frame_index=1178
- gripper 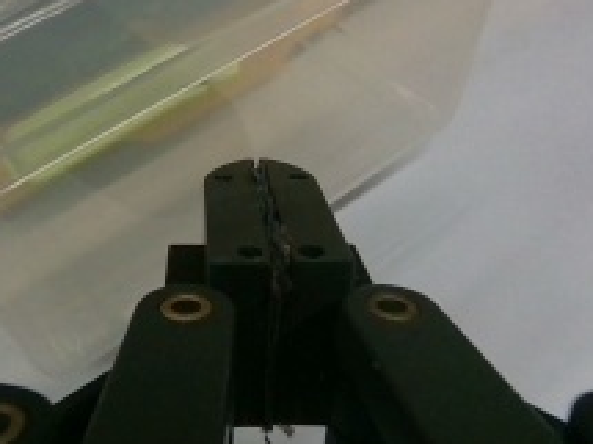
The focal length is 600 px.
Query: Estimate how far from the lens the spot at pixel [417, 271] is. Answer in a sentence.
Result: I'd say 0.159 metres.
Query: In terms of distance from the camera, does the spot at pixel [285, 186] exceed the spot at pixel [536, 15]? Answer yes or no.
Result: No.
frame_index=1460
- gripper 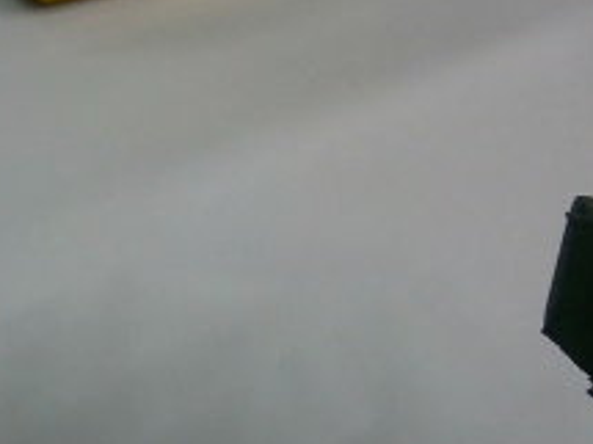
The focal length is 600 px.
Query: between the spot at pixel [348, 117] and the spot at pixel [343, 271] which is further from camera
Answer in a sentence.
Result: The spot at pixel [348, 117] is the more distant one.
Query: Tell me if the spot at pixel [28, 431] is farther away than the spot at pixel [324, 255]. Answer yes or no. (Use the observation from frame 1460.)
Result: No.
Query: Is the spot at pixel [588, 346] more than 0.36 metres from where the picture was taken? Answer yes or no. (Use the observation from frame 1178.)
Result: No.
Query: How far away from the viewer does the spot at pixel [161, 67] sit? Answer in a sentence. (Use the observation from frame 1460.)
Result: The depth is 0.257 metres.
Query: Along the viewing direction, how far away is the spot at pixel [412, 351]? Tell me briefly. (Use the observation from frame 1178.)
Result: Around 0.070 metres.
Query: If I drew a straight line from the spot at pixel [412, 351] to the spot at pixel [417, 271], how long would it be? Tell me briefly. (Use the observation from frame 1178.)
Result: roughly 0.091 metres
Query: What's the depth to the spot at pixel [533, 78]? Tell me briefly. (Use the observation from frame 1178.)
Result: Somewhere near 0.199 metres.
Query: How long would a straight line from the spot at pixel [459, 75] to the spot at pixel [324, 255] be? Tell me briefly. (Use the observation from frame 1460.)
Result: Somewhere around 0.141 metres.
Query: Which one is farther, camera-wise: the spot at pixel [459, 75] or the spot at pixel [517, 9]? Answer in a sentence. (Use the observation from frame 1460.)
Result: The spot at pixel [517, 9] is further away.
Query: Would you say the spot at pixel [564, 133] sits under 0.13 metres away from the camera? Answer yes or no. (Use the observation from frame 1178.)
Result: No.
